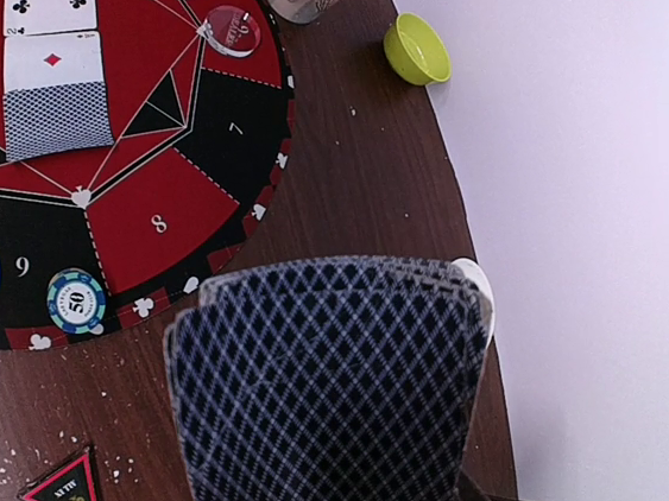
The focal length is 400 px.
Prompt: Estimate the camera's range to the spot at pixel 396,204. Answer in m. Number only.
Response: 0.470

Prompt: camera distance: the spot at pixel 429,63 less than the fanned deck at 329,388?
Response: No.

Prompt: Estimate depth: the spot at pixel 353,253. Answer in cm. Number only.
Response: 41.3

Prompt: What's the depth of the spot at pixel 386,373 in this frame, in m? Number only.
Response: 0.061

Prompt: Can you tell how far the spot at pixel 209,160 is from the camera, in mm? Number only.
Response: 327

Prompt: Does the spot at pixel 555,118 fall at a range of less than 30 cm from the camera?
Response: No.

